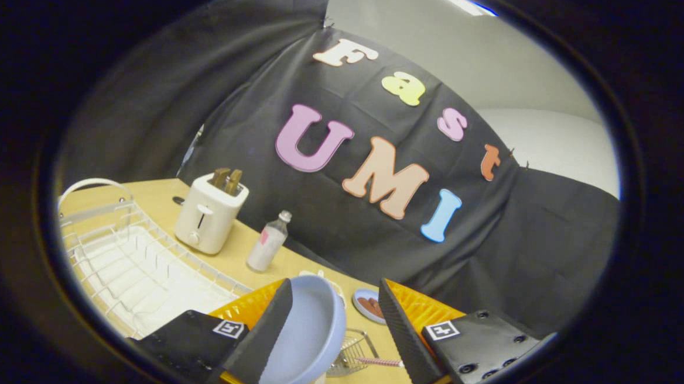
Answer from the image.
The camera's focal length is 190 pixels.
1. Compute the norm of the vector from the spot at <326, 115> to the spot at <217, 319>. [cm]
87.0 cm
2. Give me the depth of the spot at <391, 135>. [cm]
82.9 cm
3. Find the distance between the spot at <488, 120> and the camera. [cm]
155.7 cm
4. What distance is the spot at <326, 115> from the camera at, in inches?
31.2 in
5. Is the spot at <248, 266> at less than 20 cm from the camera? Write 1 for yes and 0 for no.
0
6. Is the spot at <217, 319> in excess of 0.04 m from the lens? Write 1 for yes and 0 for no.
1
